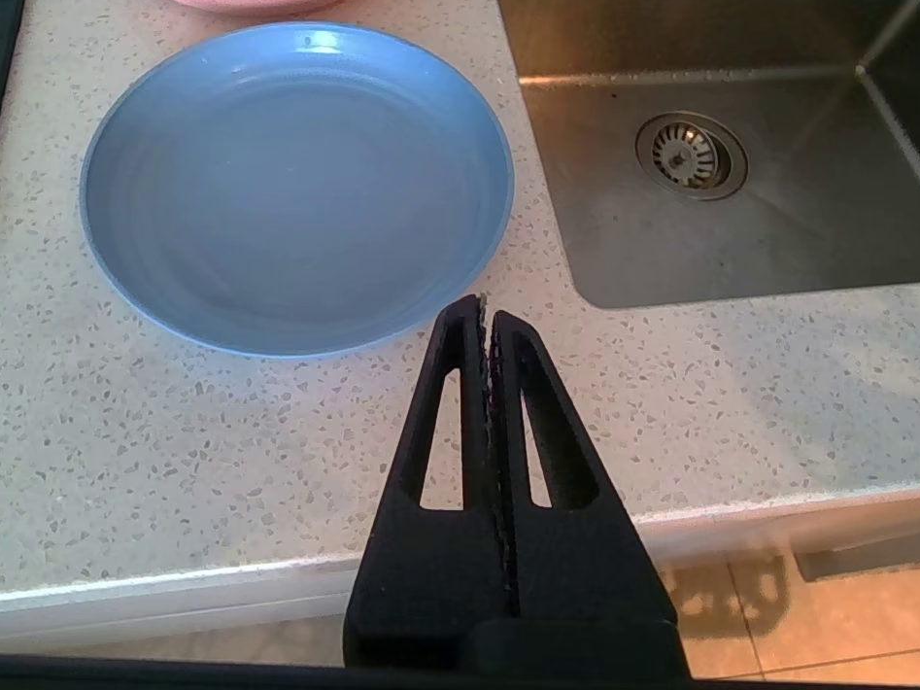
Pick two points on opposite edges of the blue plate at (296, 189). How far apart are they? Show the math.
Physical size ≈ 19.2 cm
Opposite edges: (81, 189), (512, 189)
Apparent size = 512 − 81 = 431 px
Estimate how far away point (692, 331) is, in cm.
29.1
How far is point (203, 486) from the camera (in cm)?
24.3
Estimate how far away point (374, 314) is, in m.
0.272
